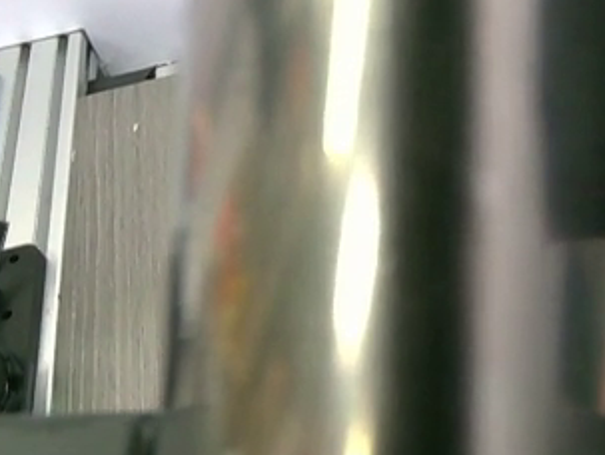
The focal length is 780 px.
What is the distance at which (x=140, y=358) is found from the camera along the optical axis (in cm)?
44.2

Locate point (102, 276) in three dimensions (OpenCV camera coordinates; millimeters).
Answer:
(-115, 29, 484)

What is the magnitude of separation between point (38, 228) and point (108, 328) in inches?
3.91

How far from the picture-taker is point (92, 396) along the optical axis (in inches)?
17.16

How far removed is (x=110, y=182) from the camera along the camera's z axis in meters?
0.529

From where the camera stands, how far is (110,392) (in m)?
0.434

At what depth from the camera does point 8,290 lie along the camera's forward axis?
0.484m

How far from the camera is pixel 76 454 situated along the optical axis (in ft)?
0.116

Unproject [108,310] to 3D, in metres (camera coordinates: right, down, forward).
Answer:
(-0.108, 0.047, 0.467)

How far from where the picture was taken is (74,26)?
2.089 feet

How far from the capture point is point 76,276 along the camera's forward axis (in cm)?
48.9

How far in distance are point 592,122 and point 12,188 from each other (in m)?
0.541

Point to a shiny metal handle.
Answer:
(362, 98)
